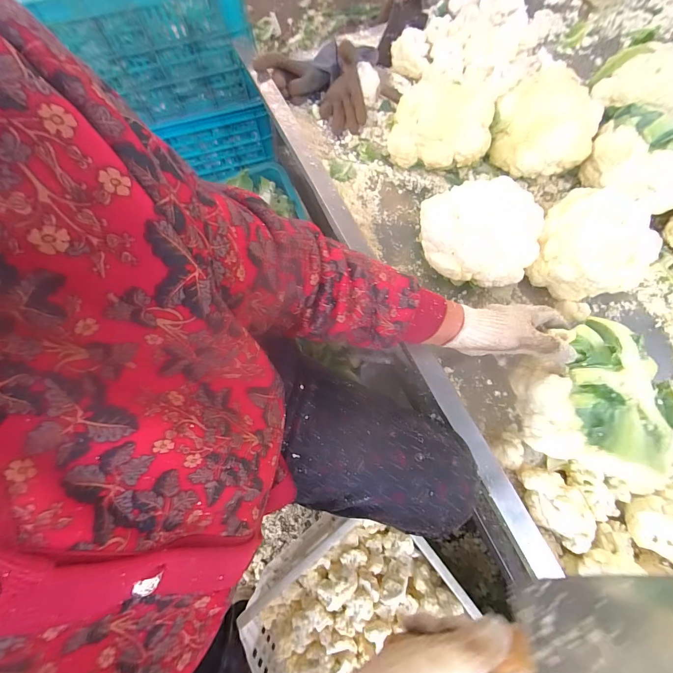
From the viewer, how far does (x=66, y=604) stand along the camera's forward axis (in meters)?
0.149

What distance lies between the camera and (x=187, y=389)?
0.209 m

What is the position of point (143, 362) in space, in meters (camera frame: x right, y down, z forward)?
(-0.105, 0.014, 0.182)

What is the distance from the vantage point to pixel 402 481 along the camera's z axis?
0.385 m

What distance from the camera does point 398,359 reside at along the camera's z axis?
0.688 metres

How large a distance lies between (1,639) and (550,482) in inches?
20.68

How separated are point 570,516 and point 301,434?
35.3 centimetres

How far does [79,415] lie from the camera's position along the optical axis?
14.9 centimetres

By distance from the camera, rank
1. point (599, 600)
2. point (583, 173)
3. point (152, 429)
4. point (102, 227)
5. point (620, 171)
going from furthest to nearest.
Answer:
point (583, 173) → point (620, 171) → point (599, 600) → point (152, 429) → point (102, 227)

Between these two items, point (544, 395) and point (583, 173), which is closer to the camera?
point (544, 395)

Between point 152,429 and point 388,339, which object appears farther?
point 388,339

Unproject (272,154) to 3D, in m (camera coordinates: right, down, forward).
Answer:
(-0.188, -0.535, 0.979)

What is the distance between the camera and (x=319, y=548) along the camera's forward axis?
1.883ft

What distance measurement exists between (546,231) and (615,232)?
85 mm

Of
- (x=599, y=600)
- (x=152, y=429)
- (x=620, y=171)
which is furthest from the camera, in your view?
(x=620, y=171)

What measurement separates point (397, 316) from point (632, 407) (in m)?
0.289

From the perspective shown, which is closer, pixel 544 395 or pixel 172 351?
pixel 172 351

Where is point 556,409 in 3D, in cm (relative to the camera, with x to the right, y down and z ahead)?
(26.2, 8.7, 39.6)

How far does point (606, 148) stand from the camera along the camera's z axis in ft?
1.852

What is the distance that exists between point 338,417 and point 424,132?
1.632 ft

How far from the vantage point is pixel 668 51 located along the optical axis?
570mm

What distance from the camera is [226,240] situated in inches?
8.29

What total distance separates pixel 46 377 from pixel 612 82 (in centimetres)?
93.4
